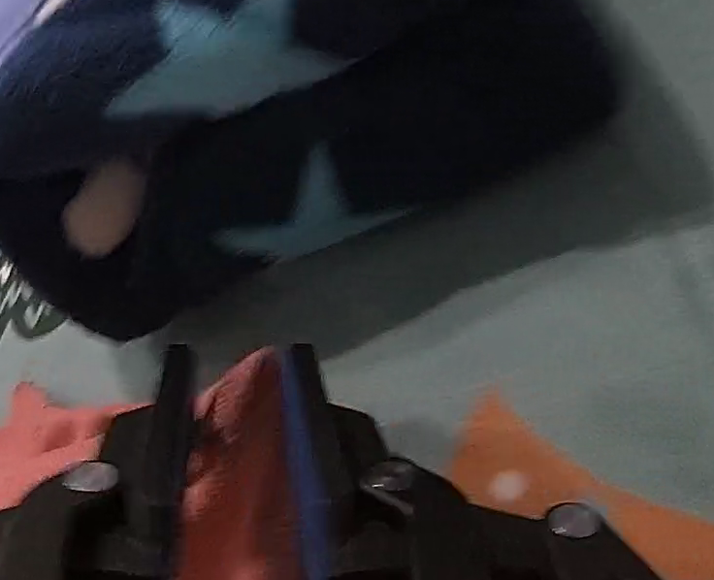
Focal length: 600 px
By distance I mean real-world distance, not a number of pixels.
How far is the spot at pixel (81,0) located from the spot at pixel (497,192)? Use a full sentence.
The straight-line distance between the spot at pixel (81,0) and the spot at pixel (497,192) is 12.6 cm.
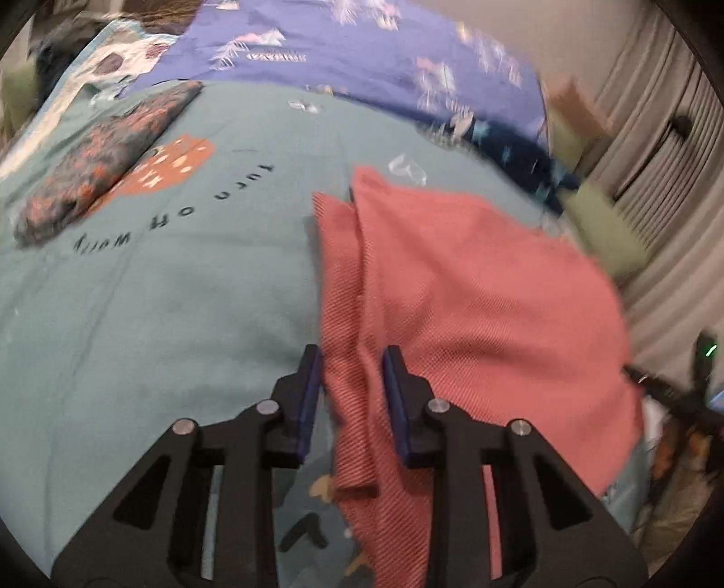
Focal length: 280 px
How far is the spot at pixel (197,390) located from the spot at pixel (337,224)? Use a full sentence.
The straight-line distance between the spot at pixel (197,390) and the spot at pixel (337,224) is 11.2 cm.
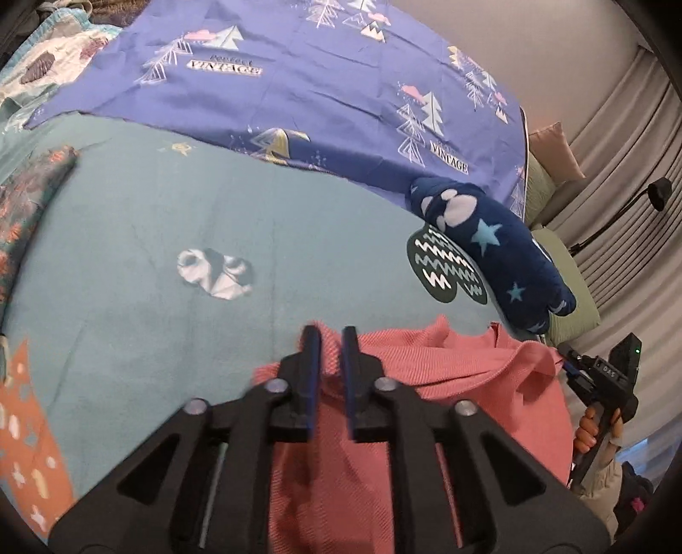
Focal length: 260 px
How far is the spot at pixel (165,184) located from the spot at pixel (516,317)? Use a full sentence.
The straight-line distance between the spot at pixel (165,184) and the spot at pixel (516,317) is 41.2 cm.
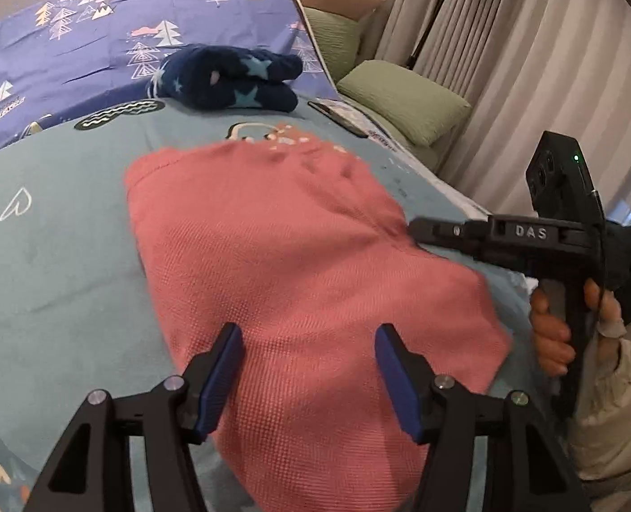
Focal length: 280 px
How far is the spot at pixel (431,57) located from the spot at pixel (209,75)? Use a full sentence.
The straight-line distance between the spot at pixel (431,57) and the spot at pixel (209,75) is 111.3 cm.
